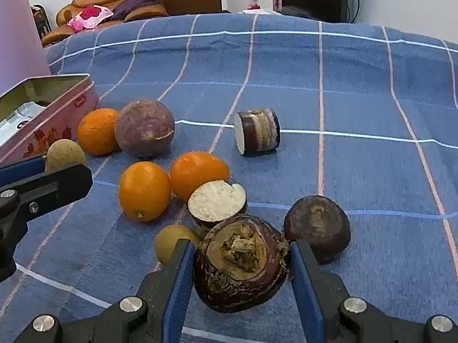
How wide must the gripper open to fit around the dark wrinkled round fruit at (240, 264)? Somewhere near 34 millimeters.
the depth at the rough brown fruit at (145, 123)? About 216 millimeters.
